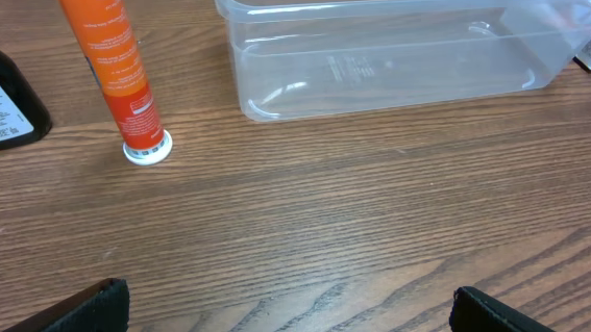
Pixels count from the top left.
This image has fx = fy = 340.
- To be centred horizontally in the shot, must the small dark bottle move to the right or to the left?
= right
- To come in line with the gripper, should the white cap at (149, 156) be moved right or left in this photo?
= right
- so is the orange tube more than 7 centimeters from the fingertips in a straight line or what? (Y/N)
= Y
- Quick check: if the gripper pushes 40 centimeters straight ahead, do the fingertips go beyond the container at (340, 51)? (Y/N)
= Y
